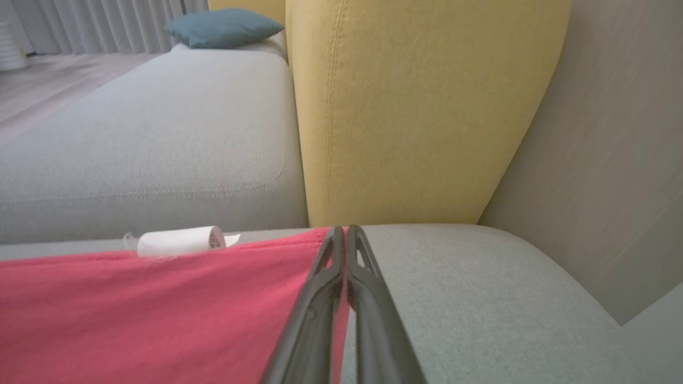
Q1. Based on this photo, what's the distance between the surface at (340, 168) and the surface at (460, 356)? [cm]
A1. Looks like 24.6 cm.

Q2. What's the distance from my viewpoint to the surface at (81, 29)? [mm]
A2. I'd say 2563 mm.

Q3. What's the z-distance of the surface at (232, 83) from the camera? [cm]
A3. It's about 73.7 cm away.

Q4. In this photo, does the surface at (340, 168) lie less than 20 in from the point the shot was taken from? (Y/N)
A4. Y

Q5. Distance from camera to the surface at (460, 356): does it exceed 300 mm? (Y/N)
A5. N

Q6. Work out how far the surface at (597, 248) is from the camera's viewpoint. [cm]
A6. It's 30.3 cm away.

